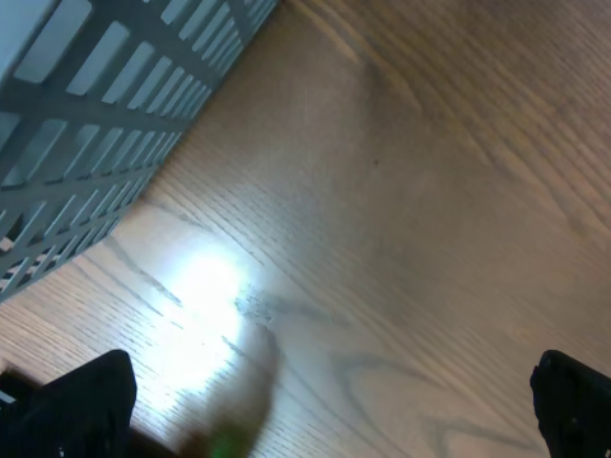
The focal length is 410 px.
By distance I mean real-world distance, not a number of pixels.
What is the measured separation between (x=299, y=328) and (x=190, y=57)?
24.0 cm

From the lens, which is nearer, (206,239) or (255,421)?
(206,239)

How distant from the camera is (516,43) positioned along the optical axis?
0.325 metres

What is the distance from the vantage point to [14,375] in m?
0.376

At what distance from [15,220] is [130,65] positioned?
0.070m

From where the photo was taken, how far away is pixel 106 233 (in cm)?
32.3

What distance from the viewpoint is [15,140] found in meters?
0.123

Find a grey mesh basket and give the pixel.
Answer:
[60,140]

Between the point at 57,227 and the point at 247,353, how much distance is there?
0.210 meters

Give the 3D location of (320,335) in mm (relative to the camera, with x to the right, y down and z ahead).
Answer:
(13, 94, 365)

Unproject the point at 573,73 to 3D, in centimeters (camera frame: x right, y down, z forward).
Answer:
(22.2, -12.9, 32.7)

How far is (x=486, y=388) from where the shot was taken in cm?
37.0

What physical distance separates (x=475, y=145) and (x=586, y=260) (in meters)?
0.145

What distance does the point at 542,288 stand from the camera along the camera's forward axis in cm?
35.5

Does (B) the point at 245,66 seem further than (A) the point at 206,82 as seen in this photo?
Yes

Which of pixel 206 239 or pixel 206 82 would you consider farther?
pixel 206 239

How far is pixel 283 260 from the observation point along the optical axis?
0.356 metres

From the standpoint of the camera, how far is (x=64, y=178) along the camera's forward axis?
0.556 feet
